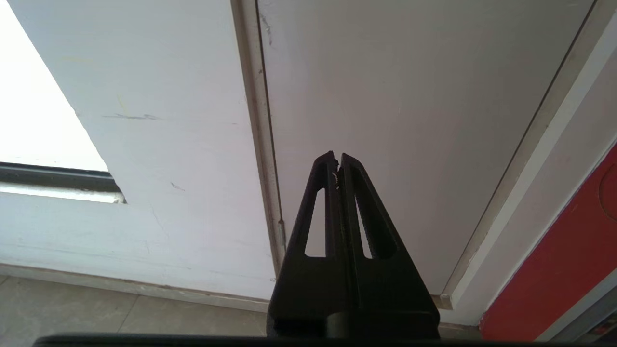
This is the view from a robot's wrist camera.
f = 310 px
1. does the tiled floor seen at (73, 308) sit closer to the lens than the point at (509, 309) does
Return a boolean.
false
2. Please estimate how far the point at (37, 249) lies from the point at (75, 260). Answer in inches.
5.3 in
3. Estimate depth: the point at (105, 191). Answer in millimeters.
874 mm
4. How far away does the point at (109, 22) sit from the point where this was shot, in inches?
21.4 in
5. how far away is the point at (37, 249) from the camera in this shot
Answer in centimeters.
111.2 cm
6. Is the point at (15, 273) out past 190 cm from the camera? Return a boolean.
false
